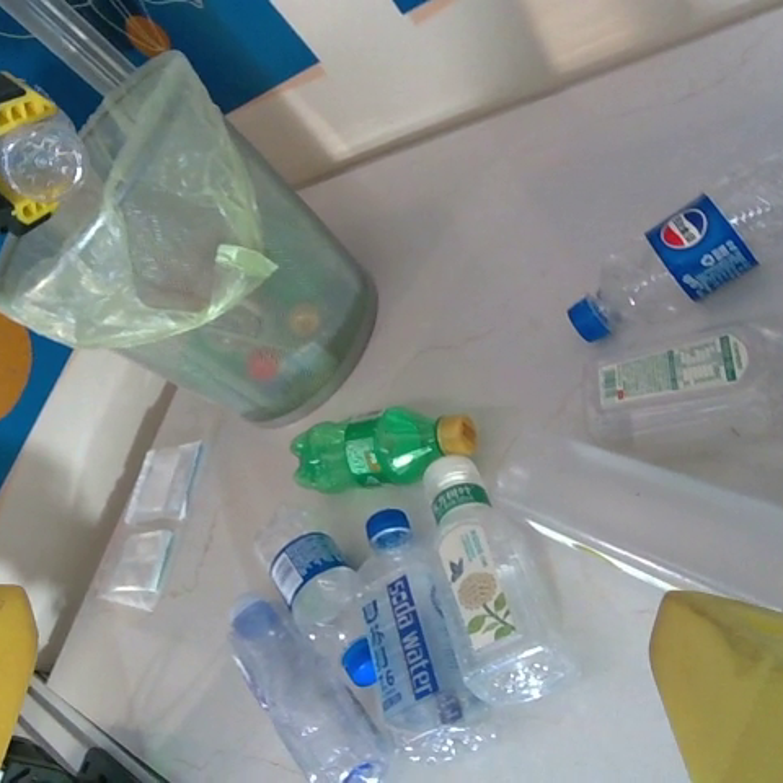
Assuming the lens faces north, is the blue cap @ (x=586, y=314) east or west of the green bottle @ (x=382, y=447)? east
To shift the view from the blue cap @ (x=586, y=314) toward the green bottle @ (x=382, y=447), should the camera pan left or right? left
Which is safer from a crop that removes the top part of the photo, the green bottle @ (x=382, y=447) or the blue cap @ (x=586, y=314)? the green bottle
